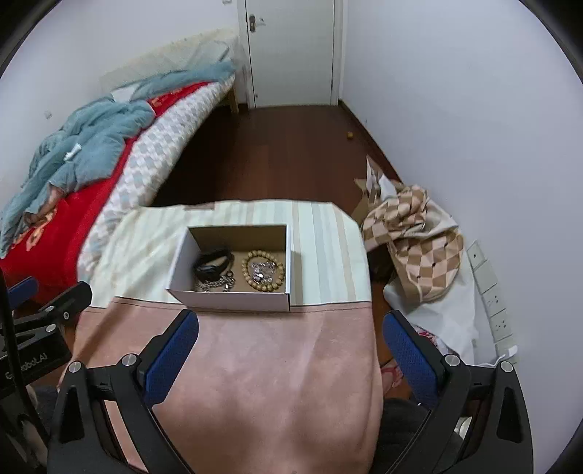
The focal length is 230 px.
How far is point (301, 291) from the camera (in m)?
0.357
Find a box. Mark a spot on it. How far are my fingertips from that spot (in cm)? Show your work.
Where the fingertips would meet: pixel (292, 309), depth ≈ 12.9 cm
Box: pixel (274, 239), depth ≈ 37.6 cm
Forward = object depth - fingertip depth = 37.6 - 12.9 = 24.7 cm
Right of the fingertips ≈ -2.9 cm
Down from the fingertips ≈ -5.1 cm
Straight-line distance = sqrt(forward^2 + right^2 + down^2) = sqrt(24.7^2 + (-2.9)^2 + (-5.1)^2) = 25.4 cm
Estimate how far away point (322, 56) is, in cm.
150.9
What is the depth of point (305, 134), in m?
1.541
